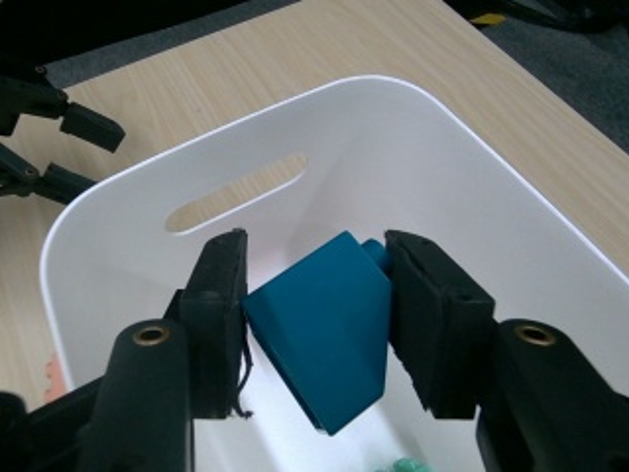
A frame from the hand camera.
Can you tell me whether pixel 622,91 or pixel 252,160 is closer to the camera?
pixel 252,160
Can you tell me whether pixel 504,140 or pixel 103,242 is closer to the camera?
pixel 103,242
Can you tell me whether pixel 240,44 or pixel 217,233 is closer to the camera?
pixel 217,233
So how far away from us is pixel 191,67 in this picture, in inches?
16.0
